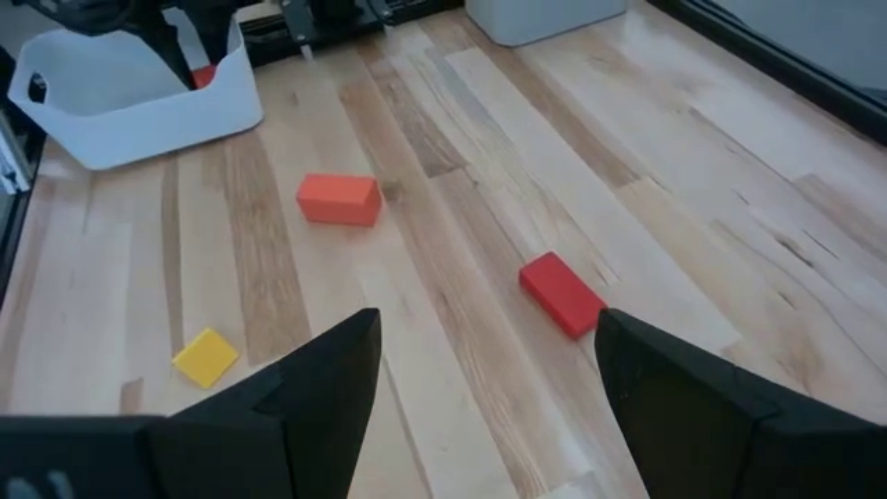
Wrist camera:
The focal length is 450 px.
1. Lateral shift needed to align the end effector with the orange block, in m? Reply in plain English.
Something like 0.10 meters left.
2. Tell me how much farther the gripper must advance to line up with the orange block. In m, please. Reply in plain English.
Approximately 0.26 meters.
